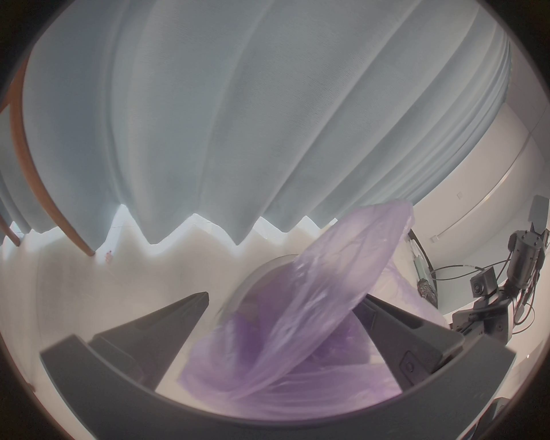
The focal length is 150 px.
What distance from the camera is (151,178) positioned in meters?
0.169

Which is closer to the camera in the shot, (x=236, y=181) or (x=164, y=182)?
(x=164, y=182)

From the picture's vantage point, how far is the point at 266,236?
19.42 inches

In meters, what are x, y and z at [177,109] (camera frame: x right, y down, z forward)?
(-0.115, -0.131, 0.129)

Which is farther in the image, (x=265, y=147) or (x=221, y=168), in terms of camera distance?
(x=221, y=168)

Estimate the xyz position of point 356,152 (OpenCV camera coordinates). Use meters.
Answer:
(0.165, -0.139, 0.263)

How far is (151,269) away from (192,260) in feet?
0.343

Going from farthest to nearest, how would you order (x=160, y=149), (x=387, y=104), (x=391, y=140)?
(x=391, y=140) > (x=387, y=104) > (x=160, y=149)

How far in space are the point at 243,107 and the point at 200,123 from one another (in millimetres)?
68

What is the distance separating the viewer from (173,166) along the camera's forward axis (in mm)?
194

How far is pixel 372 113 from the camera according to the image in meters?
0.208

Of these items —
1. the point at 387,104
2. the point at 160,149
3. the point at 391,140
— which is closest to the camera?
the point at 160,149

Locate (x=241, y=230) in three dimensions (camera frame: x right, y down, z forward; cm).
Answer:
(-8.3, 2.4, 36.1)

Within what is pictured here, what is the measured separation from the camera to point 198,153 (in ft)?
0.746

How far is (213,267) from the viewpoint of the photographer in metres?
0.365

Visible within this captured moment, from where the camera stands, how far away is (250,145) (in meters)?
0.219

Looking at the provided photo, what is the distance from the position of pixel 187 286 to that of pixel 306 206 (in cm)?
35.4

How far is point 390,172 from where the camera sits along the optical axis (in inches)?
19.49

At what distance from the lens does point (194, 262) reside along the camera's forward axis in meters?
0.343

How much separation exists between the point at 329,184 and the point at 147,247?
0.469m

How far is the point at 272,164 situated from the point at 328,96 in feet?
0.415

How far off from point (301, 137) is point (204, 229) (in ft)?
1.167

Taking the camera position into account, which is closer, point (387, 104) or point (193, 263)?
point (387, 104)
